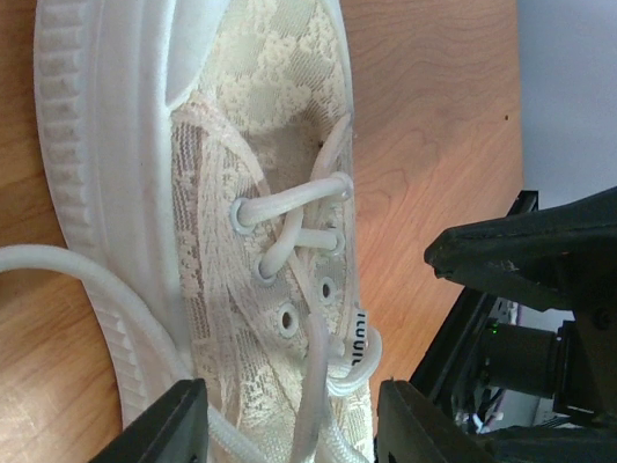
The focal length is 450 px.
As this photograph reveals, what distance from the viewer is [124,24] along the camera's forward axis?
0.309ft

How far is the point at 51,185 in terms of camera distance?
4.47 inches

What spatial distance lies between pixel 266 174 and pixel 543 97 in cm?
59.0

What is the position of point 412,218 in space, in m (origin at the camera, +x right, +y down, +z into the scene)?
(0.072, -0.009, 0.318)

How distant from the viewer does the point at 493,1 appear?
1.489 ft

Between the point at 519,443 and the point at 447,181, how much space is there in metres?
0.297

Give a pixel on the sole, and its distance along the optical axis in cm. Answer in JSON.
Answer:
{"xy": [73, 115], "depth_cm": 10.1}

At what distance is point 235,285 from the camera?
10.6 cm

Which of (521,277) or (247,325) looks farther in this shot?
(521,277)

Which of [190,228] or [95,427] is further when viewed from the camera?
[95,427]

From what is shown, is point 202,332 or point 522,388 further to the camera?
point 522,388

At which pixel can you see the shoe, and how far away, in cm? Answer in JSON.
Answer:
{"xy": [261, 115], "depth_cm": 13.6}

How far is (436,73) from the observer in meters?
0.342

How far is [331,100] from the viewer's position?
5.68 inches

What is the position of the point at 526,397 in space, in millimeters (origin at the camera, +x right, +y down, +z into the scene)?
(213, 163, 443)

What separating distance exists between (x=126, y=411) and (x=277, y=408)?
5.2cm

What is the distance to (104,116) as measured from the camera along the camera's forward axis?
98 millimetres

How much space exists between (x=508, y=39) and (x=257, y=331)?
0.518 m

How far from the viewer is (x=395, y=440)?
0.088 metres
